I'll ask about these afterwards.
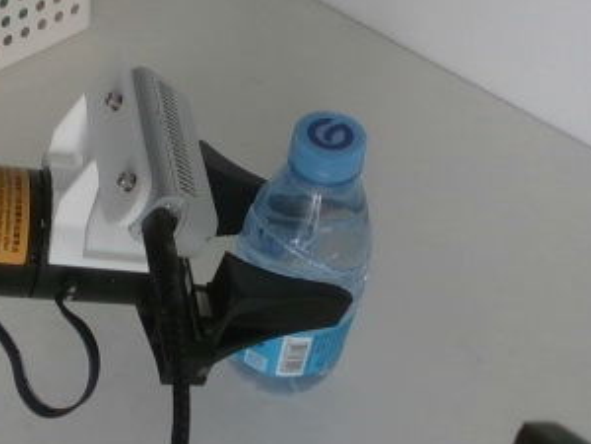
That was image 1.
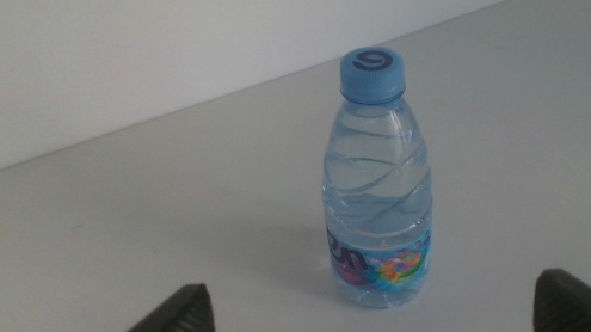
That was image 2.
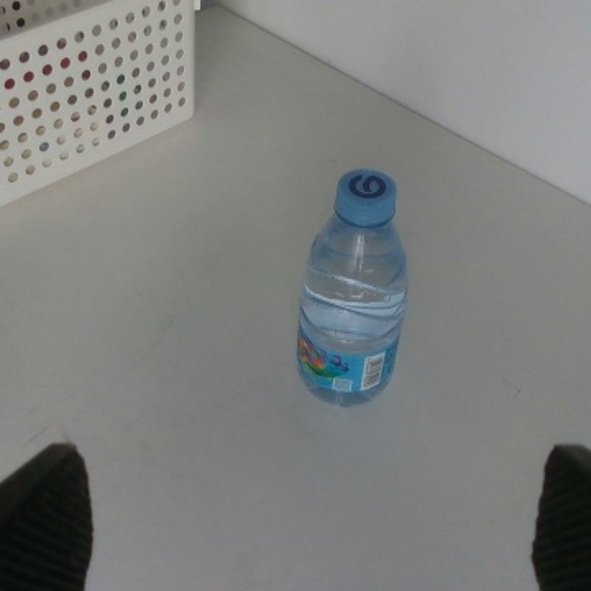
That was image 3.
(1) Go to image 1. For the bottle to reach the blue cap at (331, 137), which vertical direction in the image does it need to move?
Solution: up
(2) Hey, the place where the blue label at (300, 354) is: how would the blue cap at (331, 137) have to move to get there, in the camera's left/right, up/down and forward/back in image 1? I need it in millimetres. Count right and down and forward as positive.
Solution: (-6, 100, 65)
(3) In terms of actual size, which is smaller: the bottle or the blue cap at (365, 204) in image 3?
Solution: blue cap
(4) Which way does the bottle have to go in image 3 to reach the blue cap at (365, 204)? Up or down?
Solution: up
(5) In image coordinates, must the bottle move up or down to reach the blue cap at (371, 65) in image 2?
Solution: up
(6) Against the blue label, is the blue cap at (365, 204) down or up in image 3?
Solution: up
